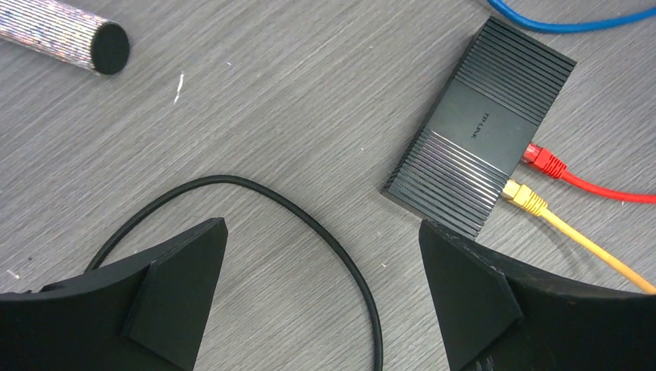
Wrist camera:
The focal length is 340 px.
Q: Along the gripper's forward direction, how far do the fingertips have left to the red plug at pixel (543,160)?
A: ~7.6 cm.
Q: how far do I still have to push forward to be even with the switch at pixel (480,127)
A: ~8.7 cm.
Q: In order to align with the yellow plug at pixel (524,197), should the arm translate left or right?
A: Right.
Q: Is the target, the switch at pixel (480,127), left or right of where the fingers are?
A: Right.
